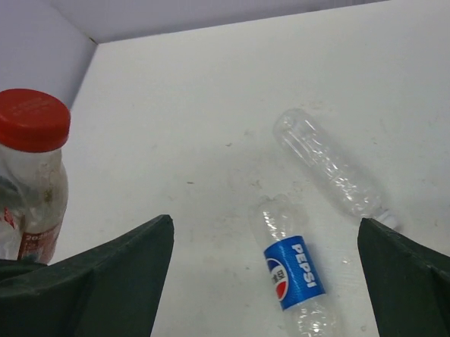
What left-right shift would put the TCP in line with the Pepsi bottle at (277, 217) in metres?
Answer: 0.011 to the right
my fingertips and the red cap, less than 0.082 m apart?
Answer: no
Give the straight-line distance between the reddish label at (36, 248) and the tool tip. In metres, please. Number only.
Answer: 0.183
Along the approach axis only, how far from the fingertips to the Pepsi bottle at (277, 217) in metres? Number only.
Answer: 0.161
The gripper needs to line up with the short bottle at (17, 182); what side-to-side move does that take in metres?
Answer: 0.153 to the left
